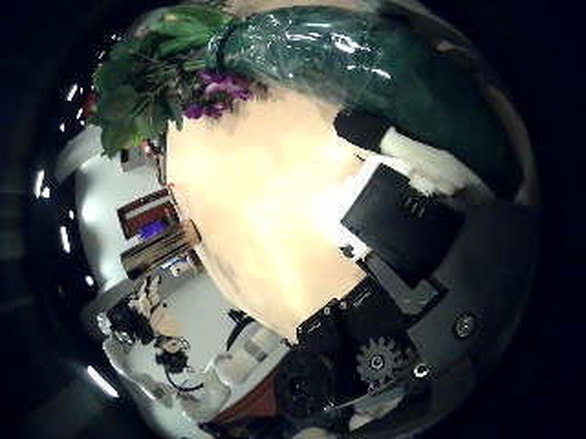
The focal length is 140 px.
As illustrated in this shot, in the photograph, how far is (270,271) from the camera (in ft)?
0.62

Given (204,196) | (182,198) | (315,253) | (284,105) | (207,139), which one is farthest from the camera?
(182,198)

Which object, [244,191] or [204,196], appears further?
[204,196]

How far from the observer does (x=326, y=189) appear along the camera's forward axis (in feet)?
0.32

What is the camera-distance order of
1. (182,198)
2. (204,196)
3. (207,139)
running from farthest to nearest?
1. (182,198)
2. (204,196)
3. (207,139)

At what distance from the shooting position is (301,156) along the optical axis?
0.10m

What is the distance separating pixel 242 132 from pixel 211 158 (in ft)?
0.29

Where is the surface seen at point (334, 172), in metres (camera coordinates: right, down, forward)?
(0.031, -0.029, 0.089)

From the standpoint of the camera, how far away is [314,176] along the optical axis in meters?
0.10

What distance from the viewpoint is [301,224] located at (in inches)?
4.84

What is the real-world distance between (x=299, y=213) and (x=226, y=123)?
0.448 ft

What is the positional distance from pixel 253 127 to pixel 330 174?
86 mm

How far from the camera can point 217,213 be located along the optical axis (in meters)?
0.24

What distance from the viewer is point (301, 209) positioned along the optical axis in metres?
0.12

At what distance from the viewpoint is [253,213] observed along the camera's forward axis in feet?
0.53

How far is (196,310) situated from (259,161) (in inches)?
116.17

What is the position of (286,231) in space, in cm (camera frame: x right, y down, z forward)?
(-0.2, 1.5, 13.8)

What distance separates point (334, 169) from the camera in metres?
0.09

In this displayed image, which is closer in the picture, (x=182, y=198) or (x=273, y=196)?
(x=273, y=196)

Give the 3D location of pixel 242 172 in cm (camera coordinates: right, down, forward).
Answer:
(-5.1, -4.8, 14.8)

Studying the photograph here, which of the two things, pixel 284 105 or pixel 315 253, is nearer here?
pixel 284 105

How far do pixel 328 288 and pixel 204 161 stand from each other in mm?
257

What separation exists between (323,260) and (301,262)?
0.03 meters
